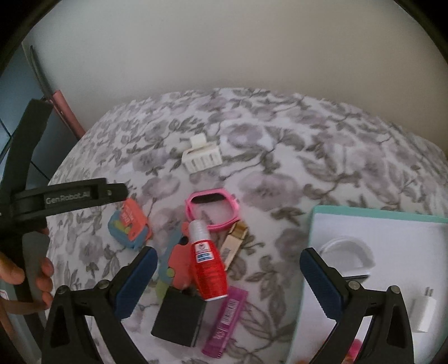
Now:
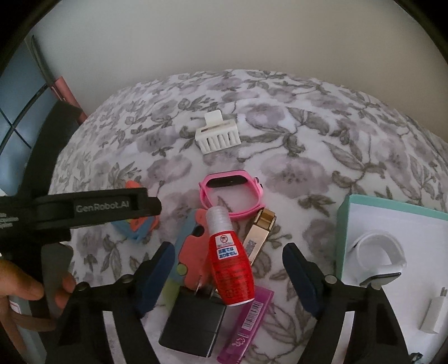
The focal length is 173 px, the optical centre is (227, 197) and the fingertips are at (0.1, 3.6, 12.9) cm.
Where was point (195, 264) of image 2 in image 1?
[181, 268]
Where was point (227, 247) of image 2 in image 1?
[204, 253]
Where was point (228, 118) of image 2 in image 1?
[211, 140]
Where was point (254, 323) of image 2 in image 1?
[231, 318]
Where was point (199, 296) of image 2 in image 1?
[184, 294]
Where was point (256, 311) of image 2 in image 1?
[233, 308]
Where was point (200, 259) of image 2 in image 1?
[185, 264]
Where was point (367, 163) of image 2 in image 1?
[341, 174]
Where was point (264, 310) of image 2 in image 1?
[240, 307]
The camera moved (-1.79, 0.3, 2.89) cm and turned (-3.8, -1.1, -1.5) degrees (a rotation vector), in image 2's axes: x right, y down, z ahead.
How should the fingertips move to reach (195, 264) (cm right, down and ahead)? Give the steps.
In image 1: (181, 268)
Lens distortion: too large to triangulate
Depth by eye: about 13.3 cm
Right of the camera: about -2.6 cm
Down from the camera: about 5.6 cm
Offset = (right, down, depth) - fingertips = (-2.6, 5.6, 13.3) - (0.1, 3.6, 12.9) = (-2.7, 2.0, 0.4) cm
Between the fingers? no
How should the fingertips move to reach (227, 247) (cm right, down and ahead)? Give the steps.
In image 1: (204, 253)
Lens distortion: small
Corrected for the turn = (204, 253) rotated by (3.8, 1.1, 1.5) degrees = (206, 240)
Disparity in x = 206 - 227 = -21 px
Pixels from centre = 206 - 227 = -21 px
Depth = (focal length * move right - pixels from centre * move ahead) / disparity = (173 * (-1.79) - (-21) * 2.89) / (-21) = (-309.67 - (-60.69)) / (-21) = -248.98 / (-21) = 11.9 cm
Right of the camera: about 0.1 cm
Down from the camera: about 3.6 cm
Offset = (right, down, depth) - fingertips = (0.1, 3.6, 11.9) - (0.1, 3.6, 12.9) = (0.0, 0.0, -1.0) cm
Between the fingers? yes
